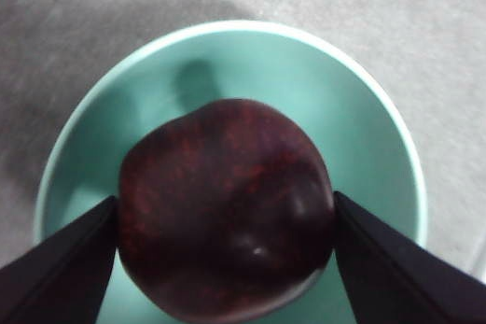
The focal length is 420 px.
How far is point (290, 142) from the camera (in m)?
0.106
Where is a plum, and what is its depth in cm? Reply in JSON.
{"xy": [226, 213], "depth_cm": 9.7}
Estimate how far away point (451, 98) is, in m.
0.205
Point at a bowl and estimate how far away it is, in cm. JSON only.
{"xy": [271, 63], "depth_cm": 14.9}
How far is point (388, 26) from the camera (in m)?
0.200
